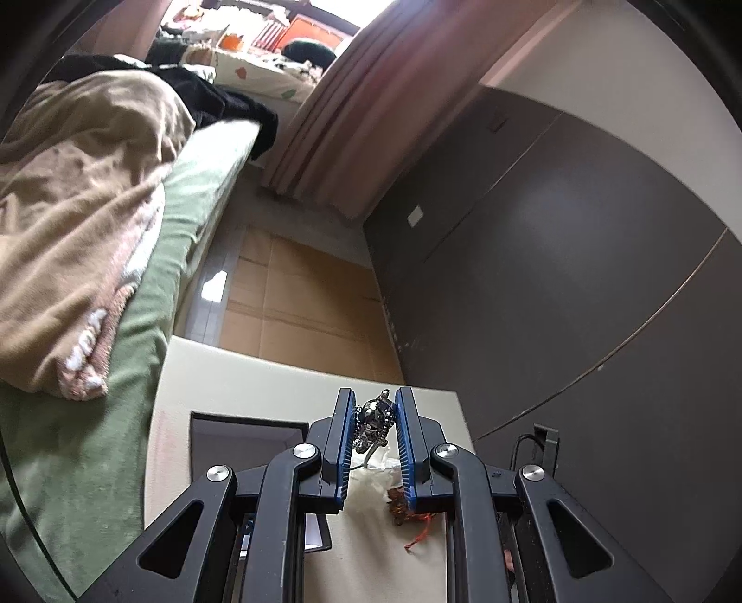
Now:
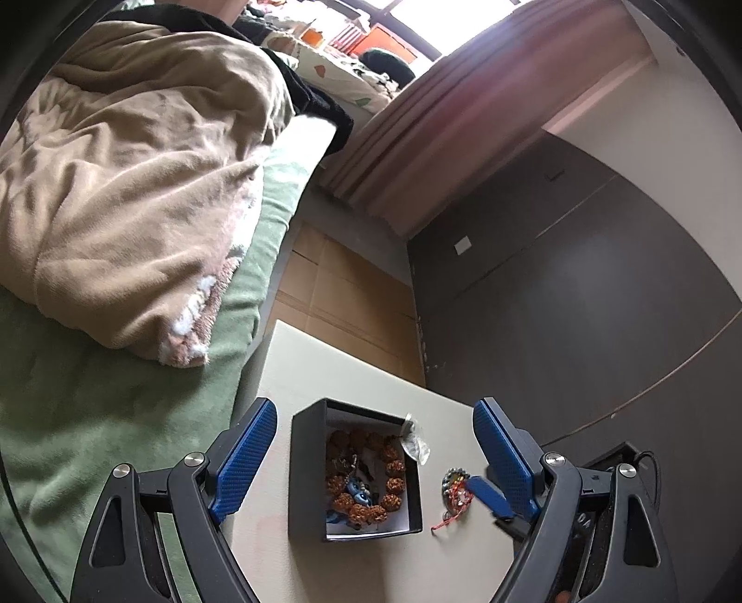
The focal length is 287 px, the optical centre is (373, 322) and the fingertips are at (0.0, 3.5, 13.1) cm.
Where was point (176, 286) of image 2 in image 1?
[70, 326]
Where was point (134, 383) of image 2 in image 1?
[53, 419]
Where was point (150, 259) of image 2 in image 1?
[47, 308]
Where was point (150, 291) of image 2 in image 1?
[48, 336]
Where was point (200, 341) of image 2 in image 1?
[96, 372]
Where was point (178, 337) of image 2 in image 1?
[71, 373]
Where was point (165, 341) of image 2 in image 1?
[61, 379]
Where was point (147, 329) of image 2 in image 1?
[49, 371]
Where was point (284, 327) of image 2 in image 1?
[184, 345]
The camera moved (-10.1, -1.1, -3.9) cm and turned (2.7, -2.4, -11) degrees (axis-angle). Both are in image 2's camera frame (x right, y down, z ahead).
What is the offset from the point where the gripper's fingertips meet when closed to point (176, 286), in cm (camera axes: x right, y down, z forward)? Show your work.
In image 1: (70, 326)
Lens distortion: too large to triangulate
Estimated depth ≈ 19.7 cm
Right of the camera ≈ -16.4 cm
Down from the camera ≈ -3.0 cm
Offset = (right, down, depth) - fingertips = (-16.4, -3.0, 19.7) - (0.0, 3.5, 13.1) = (-16.4, -6.5, 6.6) cm
Would the fingertips close on that exact spot? no
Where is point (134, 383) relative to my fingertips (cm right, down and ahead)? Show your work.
In image 1: (53, 419)
Lens distortion: too large to triangulate
Estimated depth ≈ 16.2 cm
Right of the camera ≈ -18.7 cm
Down from the camera ≈ 4.7 cm
Offset = (right, down, depth) - fingertips = (-18.7, 4.7, 16.2) - (0.0, 3.5, 13.1) = (-18.7, 1.2, 3.1) cm
Would the fingertips close on that exact spot? no
